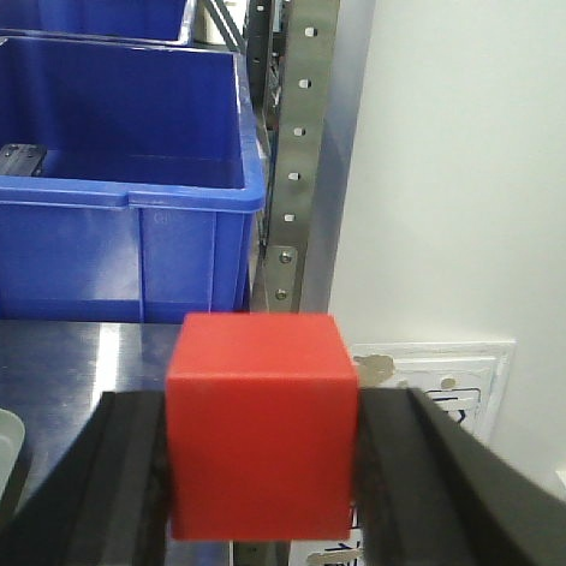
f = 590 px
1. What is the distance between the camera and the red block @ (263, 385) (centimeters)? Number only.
9.9
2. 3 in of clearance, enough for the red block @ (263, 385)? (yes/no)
Yes
